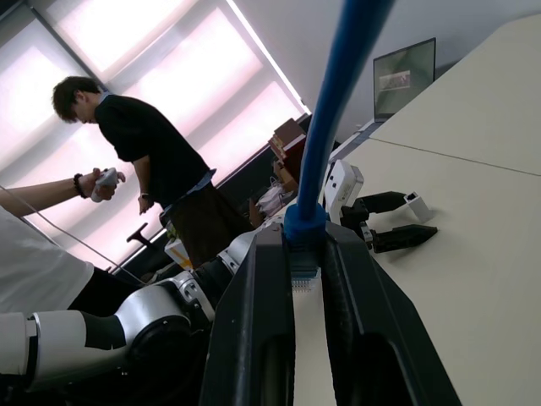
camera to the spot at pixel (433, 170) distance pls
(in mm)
463 millimeters
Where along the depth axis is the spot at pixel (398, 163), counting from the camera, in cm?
54.7 centimeters
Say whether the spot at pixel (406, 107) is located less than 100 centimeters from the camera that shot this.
Yes
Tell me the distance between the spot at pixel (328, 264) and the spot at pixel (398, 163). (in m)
0.514 meters
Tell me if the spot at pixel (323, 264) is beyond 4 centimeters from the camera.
Yes
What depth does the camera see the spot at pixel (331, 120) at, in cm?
6.3 centimeters
